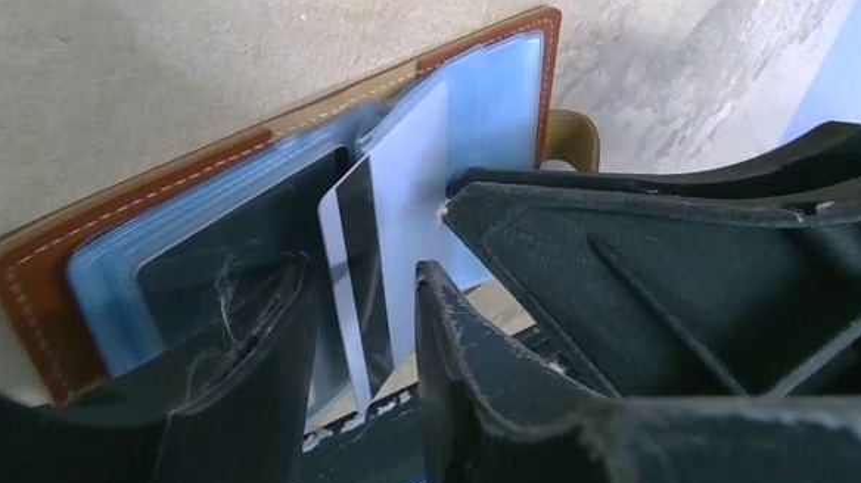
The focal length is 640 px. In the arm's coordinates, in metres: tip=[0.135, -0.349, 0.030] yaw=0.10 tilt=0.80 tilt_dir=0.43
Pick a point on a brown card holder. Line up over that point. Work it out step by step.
Brown card holder: at (28, 258)
Where the gripper would land: (337, 256)
Offset right in the picture ≈ -0.059 m
Offset up in the picture ≈ 0.031 m
Picture right, in the arm's axes = (cos(yaw), sin(yaw)) = (cos(0.10), sin(0.10)) = (0.995, 0.100)
Picture up, in the arm's axes = (-sin(yaw), cos(yaw)) = (-0.100, 0.995)
Move = offset right × picture right + offset up × picture up = -0.059 × (0.995, 0.100) + 0.031 × (-0.100, 0.995) = (-0.062, 0.025) m
New position = tip + move = (0.135, -0.349) + (-0.062, 0.025) = (0.073, -0.324) m
Length of the move = √((-0.062)² + 0.025²) = 0.067 m
Lined up before moving (within 0.02 m)? 0.067 ≥ 0.02, so no
